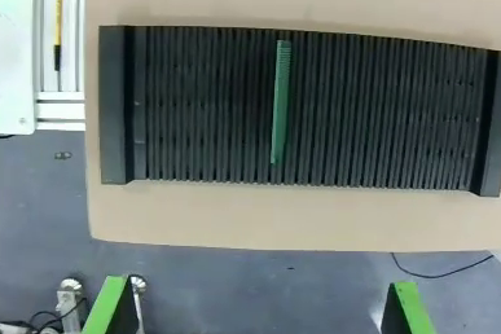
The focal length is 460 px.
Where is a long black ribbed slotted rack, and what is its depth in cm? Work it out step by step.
Pixel: (395, 114)
Edge pixels: (304, 184), (308, 31)
Apparent size = sqrt((308 - 304)**2 + (184 - 31)**2) = 153 px
Real size ~ 17.6 cm
Distance = focal length * real size / apparent size = 460 * 17.6 / 153 = 52.9 cm
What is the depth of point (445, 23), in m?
0.512
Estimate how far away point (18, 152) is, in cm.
149.5
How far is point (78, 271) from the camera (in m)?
1.603
